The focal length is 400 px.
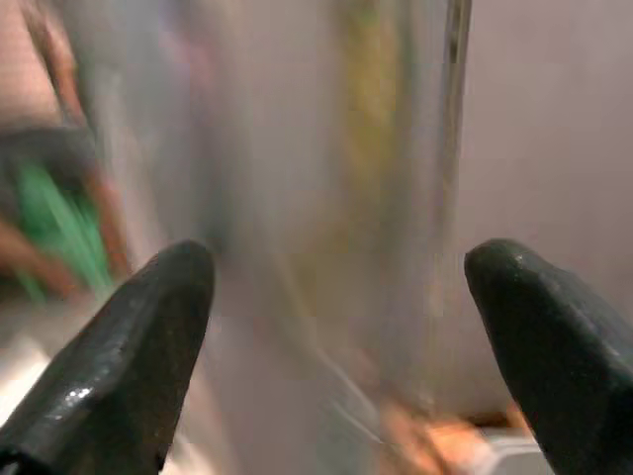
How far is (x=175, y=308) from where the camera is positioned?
7.5 centimetres

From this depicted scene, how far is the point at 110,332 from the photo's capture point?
62mm

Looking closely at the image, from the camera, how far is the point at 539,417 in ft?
0.249

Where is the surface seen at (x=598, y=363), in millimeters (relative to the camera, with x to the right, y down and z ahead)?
(42, 20, 60)

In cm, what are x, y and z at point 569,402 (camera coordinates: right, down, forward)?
(4.2, 2.9, 6.7)

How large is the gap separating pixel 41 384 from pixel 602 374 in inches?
3.24

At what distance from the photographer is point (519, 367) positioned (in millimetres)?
81

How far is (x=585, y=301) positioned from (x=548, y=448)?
1.13 inches

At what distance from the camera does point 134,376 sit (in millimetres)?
61

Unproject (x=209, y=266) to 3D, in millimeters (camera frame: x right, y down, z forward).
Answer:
(-26, 8, 95)

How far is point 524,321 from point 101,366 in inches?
2.95

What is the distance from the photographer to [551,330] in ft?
0.230

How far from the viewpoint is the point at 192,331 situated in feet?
0.273

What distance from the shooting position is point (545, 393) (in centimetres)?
7.3

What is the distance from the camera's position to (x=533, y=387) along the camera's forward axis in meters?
0.077
